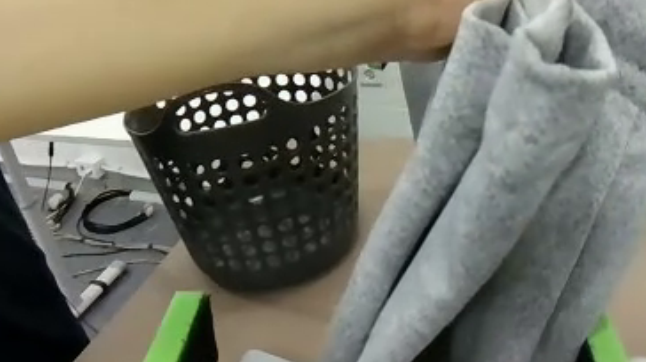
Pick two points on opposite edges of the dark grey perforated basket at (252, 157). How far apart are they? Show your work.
Actual size: about 19.0 cm
Edges: (167, 209), (355, 157)
Size in the image = sqrt((355 - 167)^2 + (209 - 157)^2) = 195 px
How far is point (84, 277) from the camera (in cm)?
208.8
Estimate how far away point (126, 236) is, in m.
2.29
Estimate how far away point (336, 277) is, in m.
0.64
